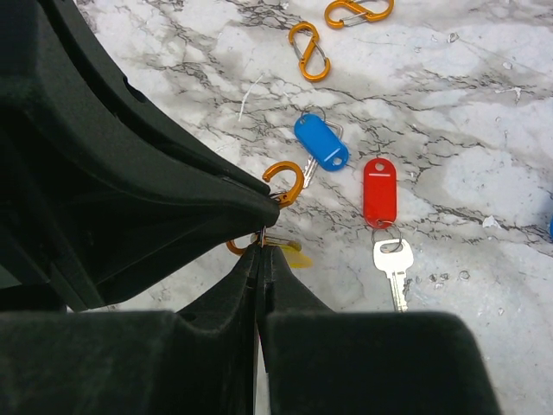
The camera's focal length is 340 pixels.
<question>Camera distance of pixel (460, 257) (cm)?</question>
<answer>21.5 centimetres</answer>
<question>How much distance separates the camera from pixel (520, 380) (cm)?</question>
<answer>19.6 centimetres</answer>
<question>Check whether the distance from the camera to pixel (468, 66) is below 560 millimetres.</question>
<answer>yep</answer>
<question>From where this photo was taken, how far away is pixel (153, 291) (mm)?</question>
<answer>258 millimetres</answer>
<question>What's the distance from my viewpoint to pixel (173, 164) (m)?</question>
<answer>0.097 metres</answer>
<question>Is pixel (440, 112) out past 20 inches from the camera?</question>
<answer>nope</answer>
